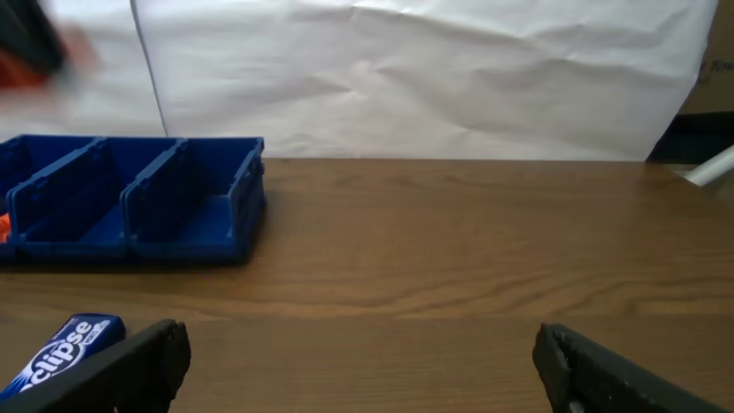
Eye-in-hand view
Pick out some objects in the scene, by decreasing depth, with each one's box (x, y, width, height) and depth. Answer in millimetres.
white tube: [685, 146, 49, 40]; 721 mm
white paper sheet: [140, 0, 576, 161]; 547 mm
white paper sheet: [0, 0, 164, 141]; 539 mm
blue plastic bin: [125, 138, 140, 122]; 478 mm
blue plastic bin: [0, 135, 94, 125]; 438 mm
blue plastic bin: [7, 138, 174, 121]; 392 mm

